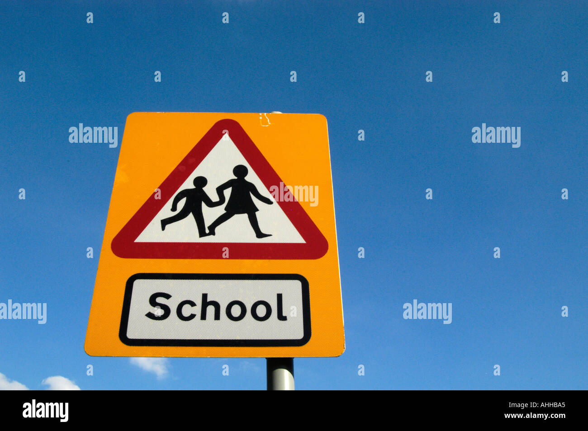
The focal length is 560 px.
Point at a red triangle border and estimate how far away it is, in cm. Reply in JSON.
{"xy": [216, 249], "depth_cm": 155.7}
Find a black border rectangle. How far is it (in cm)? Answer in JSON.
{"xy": [224, 341], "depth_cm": 145.8}
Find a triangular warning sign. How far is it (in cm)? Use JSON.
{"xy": [222, 209], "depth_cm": 161.9}
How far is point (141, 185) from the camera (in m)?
1.648
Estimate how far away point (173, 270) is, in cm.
152.7
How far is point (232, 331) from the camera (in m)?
1.467
